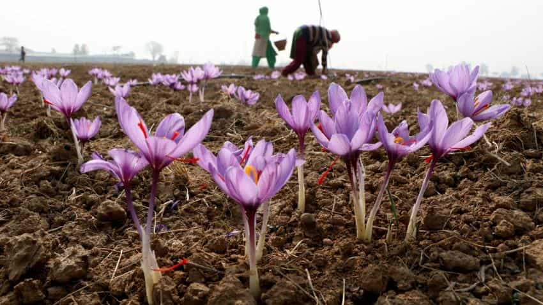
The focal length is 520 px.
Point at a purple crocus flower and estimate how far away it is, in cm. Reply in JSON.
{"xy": [157, 160], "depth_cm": 33.5}
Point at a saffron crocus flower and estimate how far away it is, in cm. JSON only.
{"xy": [250, 186], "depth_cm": 31.7}
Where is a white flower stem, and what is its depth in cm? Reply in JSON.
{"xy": [253, 255], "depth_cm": 35.2}
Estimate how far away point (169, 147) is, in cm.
32.9
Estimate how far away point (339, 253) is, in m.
0.415
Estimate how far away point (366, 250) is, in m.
0.412
